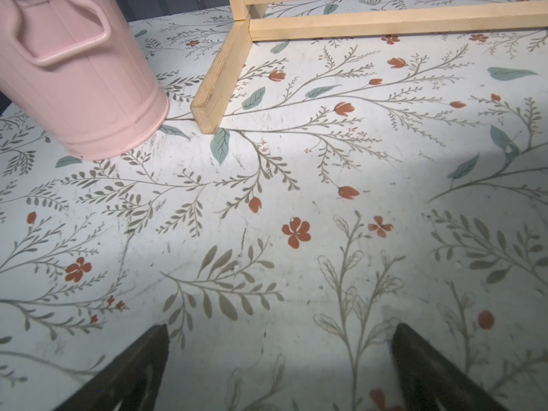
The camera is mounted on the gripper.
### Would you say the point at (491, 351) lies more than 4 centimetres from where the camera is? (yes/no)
Yes.

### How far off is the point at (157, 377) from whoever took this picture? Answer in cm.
9 centimetres.

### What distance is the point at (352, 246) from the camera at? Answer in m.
0.12 metres.

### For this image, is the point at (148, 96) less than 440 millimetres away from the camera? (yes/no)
Yes.

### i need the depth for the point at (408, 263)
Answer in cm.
11 centimetres.

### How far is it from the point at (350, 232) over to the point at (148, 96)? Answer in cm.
17 centimetres.

